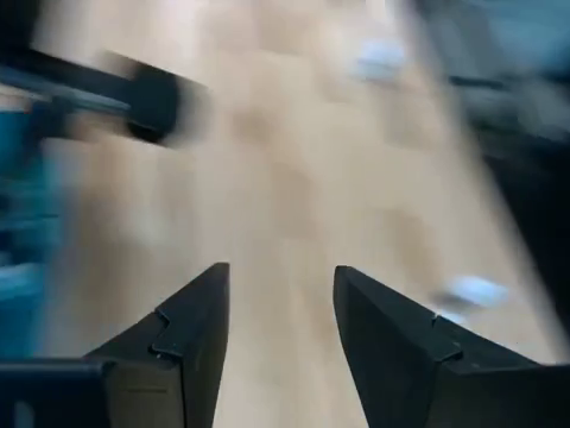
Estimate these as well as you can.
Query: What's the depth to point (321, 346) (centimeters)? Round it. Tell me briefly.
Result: In this image, the depth of point (321, 346) is roughly 29 centimeters.
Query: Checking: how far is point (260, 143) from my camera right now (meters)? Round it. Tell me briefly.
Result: Point (260, 143) lies at roughly 0.36 meters from the camera.
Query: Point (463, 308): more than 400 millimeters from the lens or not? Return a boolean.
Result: false
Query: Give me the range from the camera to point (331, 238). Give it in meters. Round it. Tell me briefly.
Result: The estimated depth of point (331, 238) from the camera is 0.33 meters.
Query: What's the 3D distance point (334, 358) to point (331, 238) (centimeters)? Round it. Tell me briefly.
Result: The segment joining point (334, 358) and point (331, 238) has a length of 10 centimeters.
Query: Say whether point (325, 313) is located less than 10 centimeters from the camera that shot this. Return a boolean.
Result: false
